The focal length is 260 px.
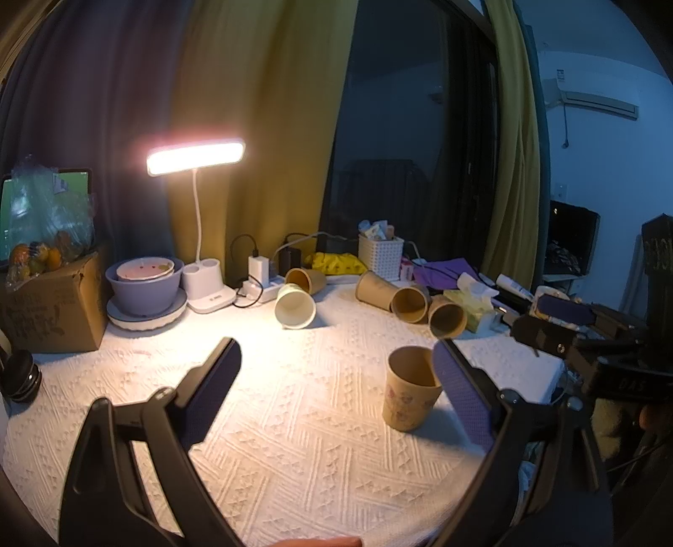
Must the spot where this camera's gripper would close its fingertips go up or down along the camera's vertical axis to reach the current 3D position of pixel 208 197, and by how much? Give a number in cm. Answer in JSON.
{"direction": "up", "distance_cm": 18.5}

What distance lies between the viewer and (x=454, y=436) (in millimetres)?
235

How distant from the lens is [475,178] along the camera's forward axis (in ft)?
3.521

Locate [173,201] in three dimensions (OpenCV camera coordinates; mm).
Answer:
(-315, -141, 418)

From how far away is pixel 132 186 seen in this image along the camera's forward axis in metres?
0.372

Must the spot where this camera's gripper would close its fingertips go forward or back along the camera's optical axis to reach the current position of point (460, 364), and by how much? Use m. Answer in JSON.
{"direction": "back", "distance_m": 0.043}

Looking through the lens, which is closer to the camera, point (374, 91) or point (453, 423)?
point (453, 423)

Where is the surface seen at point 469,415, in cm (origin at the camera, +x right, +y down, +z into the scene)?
(4.8, 5.1, 7.4)

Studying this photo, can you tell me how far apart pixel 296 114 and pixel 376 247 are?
377mm

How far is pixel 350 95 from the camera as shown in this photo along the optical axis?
785 mm

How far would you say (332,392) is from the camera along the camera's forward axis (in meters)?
0.308

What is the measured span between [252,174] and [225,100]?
17.7 cm

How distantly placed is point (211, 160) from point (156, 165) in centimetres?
9.0

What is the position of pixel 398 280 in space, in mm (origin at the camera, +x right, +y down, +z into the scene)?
(179, 17, 713)

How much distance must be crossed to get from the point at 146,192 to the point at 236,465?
48.5 cm

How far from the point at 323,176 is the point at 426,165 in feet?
2.385

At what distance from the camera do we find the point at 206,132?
38.7 centimetres

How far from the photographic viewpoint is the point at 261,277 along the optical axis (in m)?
0.536

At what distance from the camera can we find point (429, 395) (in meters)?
0.218

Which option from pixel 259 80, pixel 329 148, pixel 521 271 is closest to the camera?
pixel 259 80

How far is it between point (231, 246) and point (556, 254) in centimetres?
181.8

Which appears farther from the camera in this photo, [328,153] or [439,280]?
[439,280]

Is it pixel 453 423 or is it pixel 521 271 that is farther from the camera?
pixel 521 271

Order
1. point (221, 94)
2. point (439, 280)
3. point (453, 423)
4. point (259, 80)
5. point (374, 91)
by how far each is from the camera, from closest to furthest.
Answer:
point (453, 423)
point (221, 94)
point (259, 80)
point (439, 280)
point (374, 91)

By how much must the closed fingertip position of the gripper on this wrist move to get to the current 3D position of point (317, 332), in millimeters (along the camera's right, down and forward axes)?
(-31, 68, 313)

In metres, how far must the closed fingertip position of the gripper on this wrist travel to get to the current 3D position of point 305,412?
0.192

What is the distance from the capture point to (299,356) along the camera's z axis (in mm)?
374
